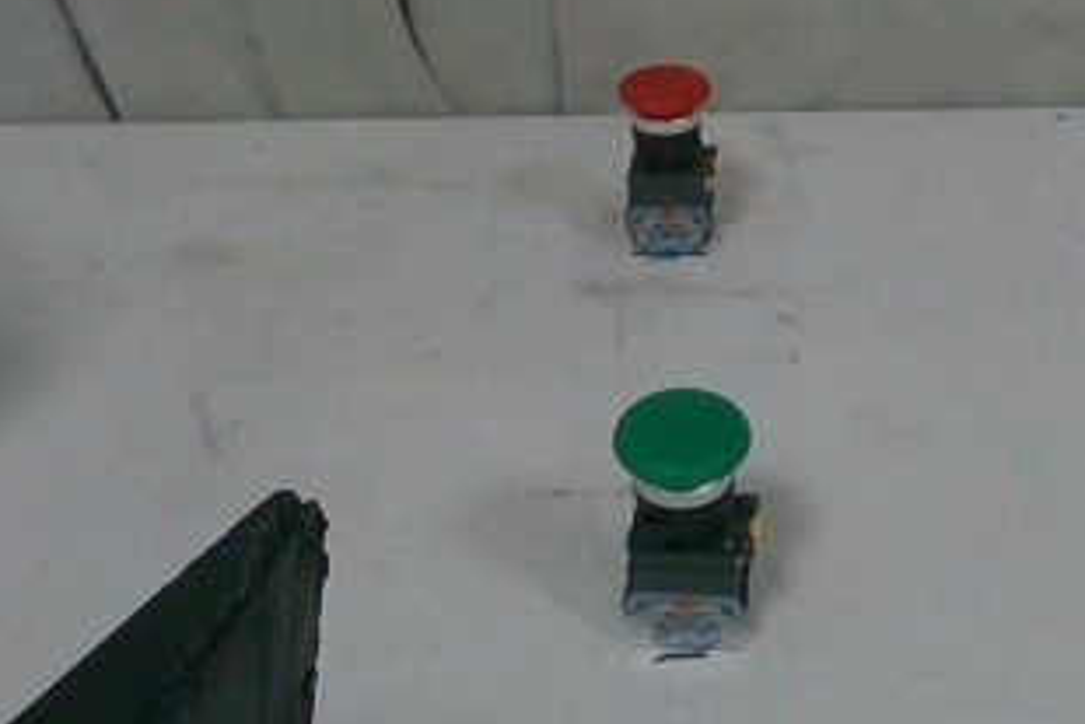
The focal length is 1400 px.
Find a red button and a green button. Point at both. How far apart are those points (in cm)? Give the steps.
Red button: at (663, 89), depth ≈ 56.5 cm
Green button: at (687, 438), depth ≈ 38.3 cm
Difference across the image ≈ 10.9 cm
Depth difference = 56.5 - 38.3 = 18.2 cm
Straight-line distance = √(difference across the image² + depth difference²) = √(10.9² + 18.2²) = 21.2 cm
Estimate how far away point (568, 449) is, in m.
0.49
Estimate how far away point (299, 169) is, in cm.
66.1
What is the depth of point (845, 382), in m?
0.52
